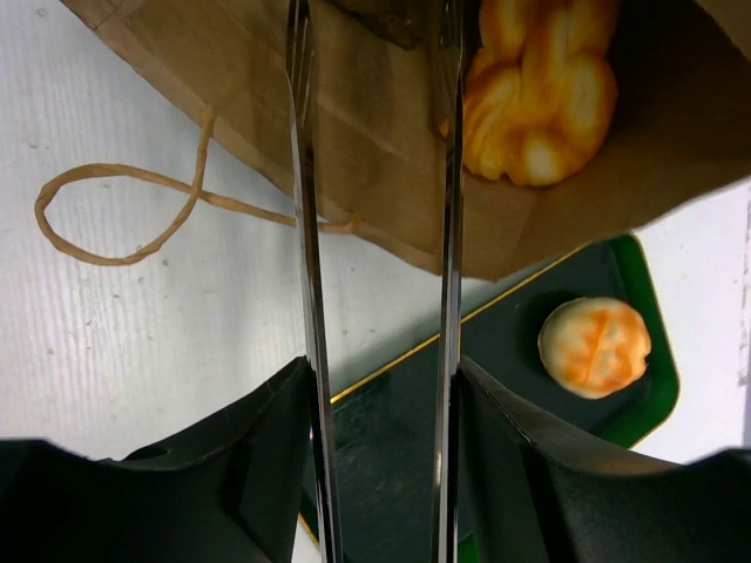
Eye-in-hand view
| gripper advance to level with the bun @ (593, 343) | 9 cm |
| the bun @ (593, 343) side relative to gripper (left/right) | Right |
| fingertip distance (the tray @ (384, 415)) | 18 cm |
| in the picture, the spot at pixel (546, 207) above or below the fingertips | Above |
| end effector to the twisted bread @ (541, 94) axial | 12 cm |
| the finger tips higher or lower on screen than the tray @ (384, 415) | Higher |
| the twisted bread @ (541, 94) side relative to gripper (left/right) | Right |
